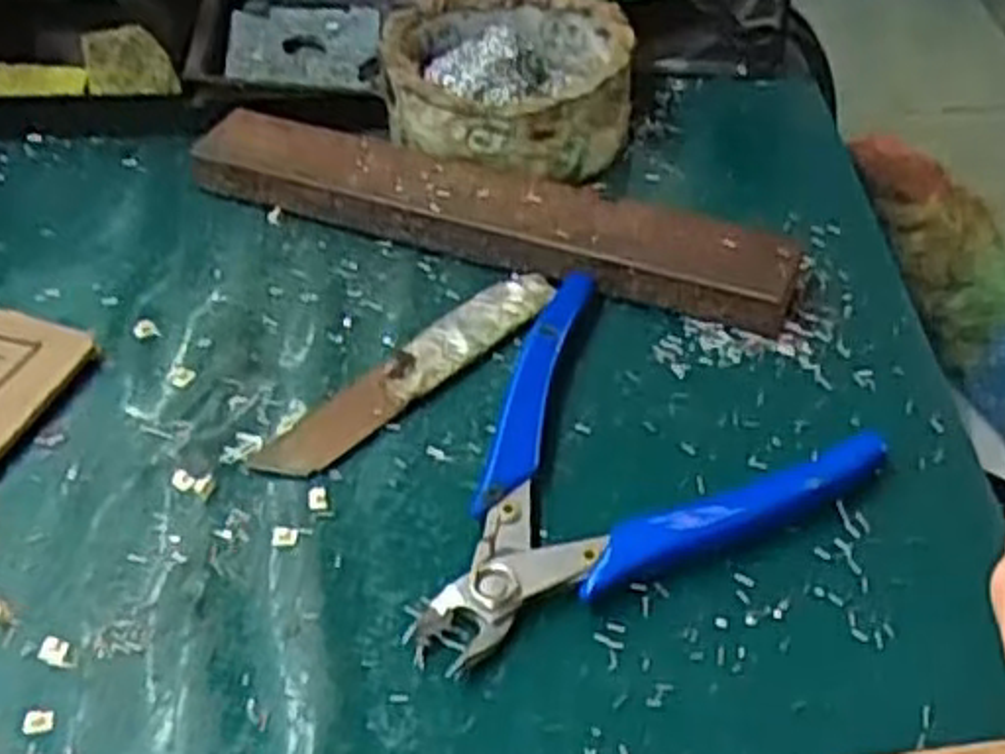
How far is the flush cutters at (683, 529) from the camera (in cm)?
31.1
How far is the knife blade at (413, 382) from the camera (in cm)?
33.6
